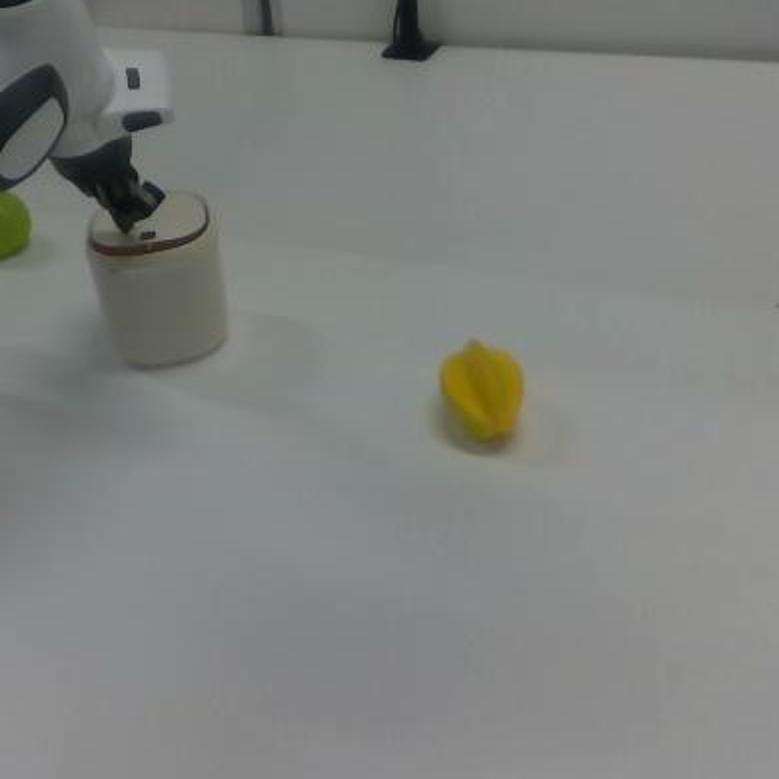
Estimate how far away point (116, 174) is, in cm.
106.0
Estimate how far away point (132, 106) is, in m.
0.98
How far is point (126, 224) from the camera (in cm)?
117.4
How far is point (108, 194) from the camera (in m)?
1.10
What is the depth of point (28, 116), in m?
0.88
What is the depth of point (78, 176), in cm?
104.8
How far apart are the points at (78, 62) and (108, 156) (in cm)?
12.8
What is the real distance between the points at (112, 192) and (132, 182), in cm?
2.9
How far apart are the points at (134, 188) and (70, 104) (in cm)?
14.6
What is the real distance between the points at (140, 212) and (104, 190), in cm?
3.8
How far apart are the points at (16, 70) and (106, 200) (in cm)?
24.9
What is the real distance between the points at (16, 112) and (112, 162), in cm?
17.7
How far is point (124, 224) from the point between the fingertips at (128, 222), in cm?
1.7
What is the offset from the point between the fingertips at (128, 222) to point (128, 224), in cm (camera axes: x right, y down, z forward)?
0.2, 0.3, -2.0
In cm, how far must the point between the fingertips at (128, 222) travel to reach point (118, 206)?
6.0
